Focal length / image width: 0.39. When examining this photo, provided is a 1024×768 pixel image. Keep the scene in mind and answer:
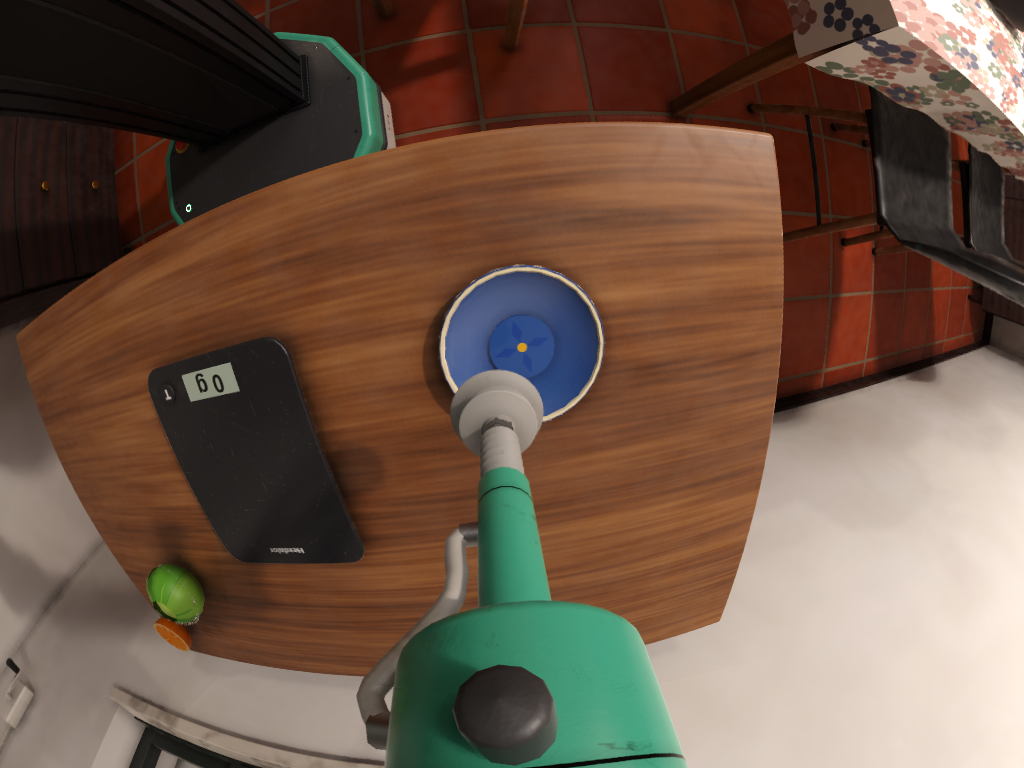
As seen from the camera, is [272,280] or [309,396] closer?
[272,280]

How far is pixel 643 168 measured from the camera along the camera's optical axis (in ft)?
0.80

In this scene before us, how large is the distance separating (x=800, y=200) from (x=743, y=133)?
1.10 m

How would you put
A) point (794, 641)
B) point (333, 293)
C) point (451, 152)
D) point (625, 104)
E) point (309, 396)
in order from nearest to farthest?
point (451, 152)
point (333, 293)
point (309, 396)
point (794, 641)
point (625, 104)

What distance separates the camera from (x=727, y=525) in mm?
370

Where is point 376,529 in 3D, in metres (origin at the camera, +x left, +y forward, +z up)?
(0.125, 0.335, -0.134)

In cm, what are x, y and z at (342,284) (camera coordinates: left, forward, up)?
(12.0, 25.8, 7.0)

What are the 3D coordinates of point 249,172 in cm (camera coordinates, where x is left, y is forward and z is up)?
(54.9, 62.0, 44.3)

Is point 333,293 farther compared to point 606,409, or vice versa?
point 606,409

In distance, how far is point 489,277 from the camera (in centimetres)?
25.1

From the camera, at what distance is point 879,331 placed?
3.712 feet

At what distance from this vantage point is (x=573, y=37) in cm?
76.1

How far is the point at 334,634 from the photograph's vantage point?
396 mm

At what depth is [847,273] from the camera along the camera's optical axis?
3.407ft

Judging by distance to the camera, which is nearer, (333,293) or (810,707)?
(333,293)

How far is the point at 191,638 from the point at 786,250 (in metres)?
1.76

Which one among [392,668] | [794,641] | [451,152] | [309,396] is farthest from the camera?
[794,641]

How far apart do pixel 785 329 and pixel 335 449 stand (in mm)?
1345

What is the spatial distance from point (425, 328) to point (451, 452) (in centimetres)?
10.1

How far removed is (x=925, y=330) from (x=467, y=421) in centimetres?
225.7

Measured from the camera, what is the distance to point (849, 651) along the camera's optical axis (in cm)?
37.6

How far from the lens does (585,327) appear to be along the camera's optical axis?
10.71 inches

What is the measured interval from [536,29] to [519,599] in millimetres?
1189
